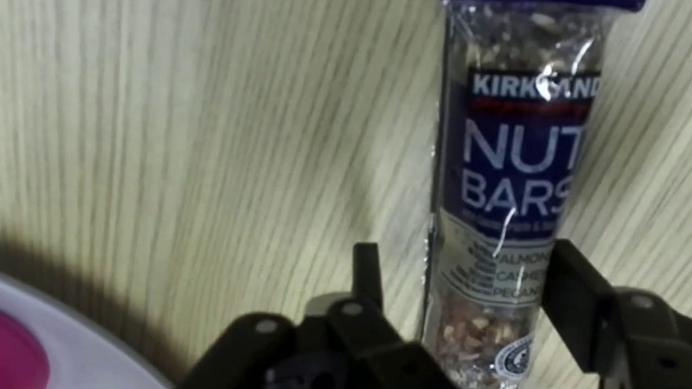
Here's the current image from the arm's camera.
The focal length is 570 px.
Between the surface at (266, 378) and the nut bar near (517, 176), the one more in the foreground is the surface at (266, 378).
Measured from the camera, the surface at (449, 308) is 16 cm away.
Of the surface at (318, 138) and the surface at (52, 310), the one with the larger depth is the surface at (52, 310).
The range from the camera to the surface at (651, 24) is 14 cm.
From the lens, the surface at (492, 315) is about 16 cm away.
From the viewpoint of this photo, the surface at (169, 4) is 15 cm away.
